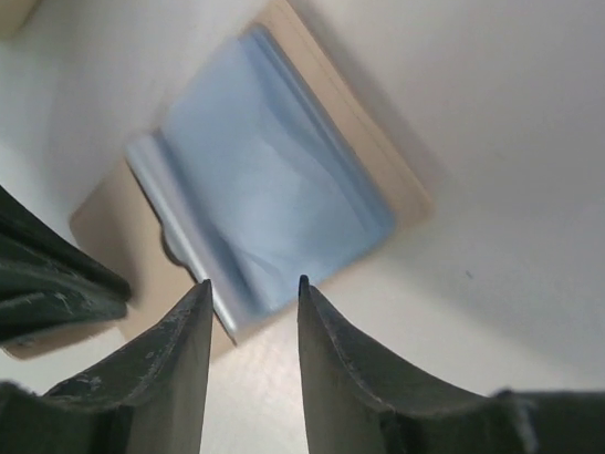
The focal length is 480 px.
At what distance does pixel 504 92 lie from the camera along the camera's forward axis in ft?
0.53

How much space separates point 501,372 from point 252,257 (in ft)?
0.33

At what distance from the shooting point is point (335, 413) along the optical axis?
0.08 m

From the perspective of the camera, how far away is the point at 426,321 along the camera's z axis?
175 millimetres

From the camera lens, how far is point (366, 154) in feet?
0.60

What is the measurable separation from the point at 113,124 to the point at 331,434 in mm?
201

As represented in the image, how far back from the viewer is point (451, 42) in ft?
0.55

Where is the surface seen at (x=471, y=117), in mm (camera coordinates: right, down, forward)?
(56, -36, 166)

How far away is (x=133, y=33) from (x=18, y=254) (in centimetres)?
11.7

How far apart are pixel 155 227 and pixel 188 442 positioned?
0.457 ft

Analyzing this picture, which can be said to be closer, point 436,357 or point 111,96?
point 436,357

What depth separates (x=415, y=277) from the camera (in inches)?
6.95

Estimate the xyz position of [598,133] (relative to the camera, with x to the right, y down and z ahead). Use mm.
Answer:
(89, -28, 152)

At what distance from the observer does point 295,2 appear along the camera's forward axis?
19.0 cm

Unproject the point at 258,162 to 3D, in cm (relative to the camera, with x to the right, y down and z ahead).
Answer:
(-1.8, -2.6, 19.0)

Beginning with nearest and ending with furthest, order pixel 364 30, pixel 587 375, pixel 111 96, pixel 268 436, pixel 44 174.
pixel 587 375, pixel 364 30, pixel 268 436, pixel 111 96, pixel 44 174

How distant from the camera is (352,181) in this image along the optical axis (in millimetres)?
180

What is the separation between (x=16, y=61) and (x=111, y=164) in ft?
0.32

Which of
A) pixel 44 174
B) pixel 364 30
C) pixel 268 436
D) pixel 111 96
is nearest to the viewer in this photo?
pixel 364 30

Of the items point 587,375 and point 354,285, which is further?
point 354,285

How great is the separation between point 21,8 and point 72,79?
0.05 m

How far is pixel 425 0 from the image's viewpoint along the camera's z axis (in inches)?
6.72
